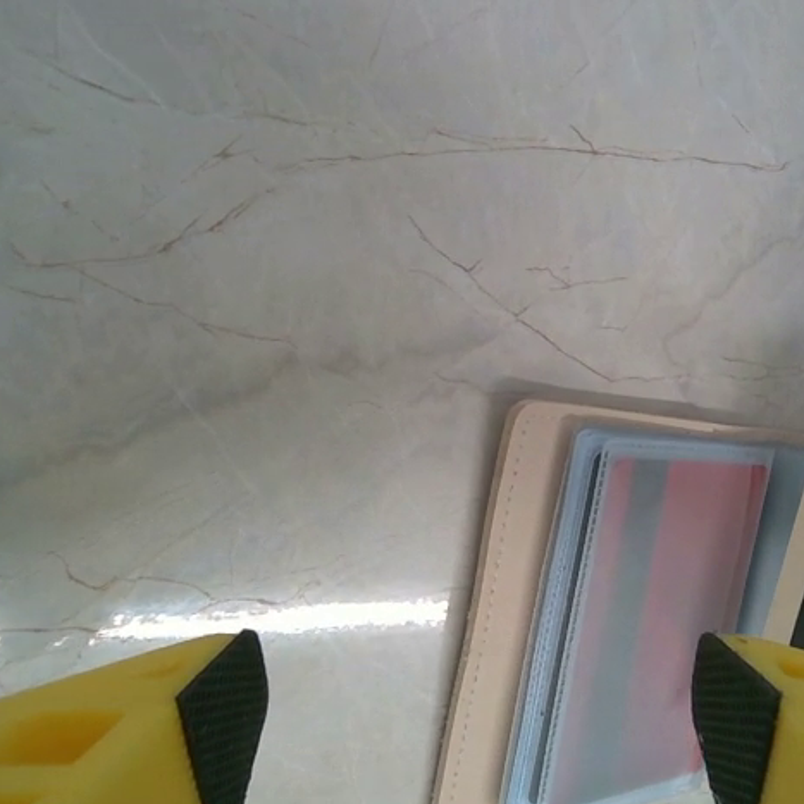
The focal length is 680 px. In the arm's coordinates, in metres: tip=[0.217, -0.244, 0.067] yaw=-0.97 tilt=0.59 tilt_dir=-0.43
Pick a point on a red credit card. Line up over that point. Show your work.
Red credit card: pixel (649, 629)
Going straight down, the gripper lands at: (353, 555)
Offset right in the image ≈ 0.075 m
Offset up in the image ≈ -0.032 m
Image right, in the arm's axes = (cos(yaw), sin(yaw)) = (cos(-0.97), sin(-0.97)) = (0.565, -0.825)
Image up, in the arm's axes = (-sin(yaw), cos(yaw)) = (0.825, 0.565)
Move = offset right × image right + offset up × image up = 0.075 × (0.565, -0.825) + (-0.032) × (0.825, 0.565) = (0.016, -0.080) m
New position = tip + move = (0.217, -0.244) + (0.016, -0.080) = (0.233, -0.324) m
Distance to move = √(0.016² + (-0.080)²) = 0.082 m
Already lined up (within 0.02 m)? 0.082 ≥ 0.02, so no
